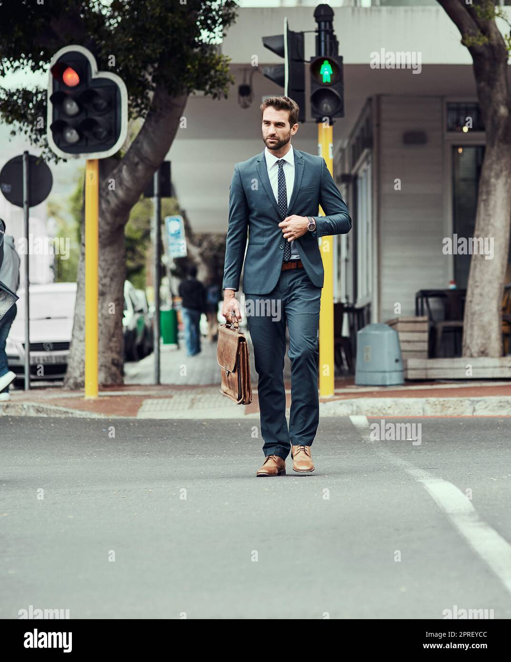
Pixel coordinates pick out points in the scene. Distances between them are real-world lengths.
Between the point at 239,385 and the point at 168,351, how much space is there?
2373 centimetres

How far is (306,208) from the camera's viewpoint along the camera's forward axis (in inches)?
256

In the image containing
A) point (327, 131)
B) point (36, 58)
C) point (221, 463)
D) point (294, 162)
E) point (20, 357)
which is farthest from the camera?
point (20, 357)

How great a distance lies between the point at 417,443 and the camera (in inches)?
339

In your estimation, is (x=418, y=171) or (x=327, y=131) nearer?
(x=327, y=131)

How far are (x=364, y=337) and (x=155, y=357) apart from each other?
12.8 ft

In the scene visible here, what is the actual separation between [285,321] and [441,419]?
4.32 meters

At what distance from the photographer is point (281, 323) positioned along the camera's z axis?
6496 mm

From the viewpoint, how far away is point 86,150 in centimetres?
1126

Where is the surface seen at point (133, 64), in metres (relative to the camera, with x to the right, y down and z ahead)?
(-1.29, -2.83, 12.55)

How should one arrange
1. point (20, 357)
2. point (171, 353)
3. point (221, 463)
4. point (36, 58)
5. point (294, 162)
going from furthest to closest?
point (171, 353)
point (20, 357)
point (36, 58)
point (221, 463)
point (294, 162)

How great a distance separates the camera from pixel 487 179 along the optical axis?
43.6 feet

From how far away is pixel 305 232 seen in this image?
6.33m

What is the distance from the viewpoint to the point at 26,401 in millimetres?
11320

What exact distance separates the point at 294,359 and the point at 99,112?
5505mm

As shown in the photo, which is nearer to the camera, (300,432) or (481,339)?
(300,432)

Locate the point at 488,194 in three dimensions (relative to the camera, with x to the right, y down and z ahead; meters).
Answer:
(2.62, -1.54, 13.29)

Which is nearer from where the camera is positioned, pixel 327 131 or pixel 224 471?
pixel 224 471

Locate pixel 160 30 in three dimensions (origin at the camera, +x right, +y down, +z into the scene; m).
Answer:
(-1.00, -3.19, 12.53)

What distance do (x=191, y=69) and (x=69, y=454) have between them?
18.6 feet

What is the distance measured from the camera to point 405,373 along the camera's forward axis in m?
13.7

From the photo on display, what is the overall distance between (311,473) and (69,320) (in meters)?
11.5

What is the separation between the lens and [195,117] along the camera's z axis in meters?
18.5
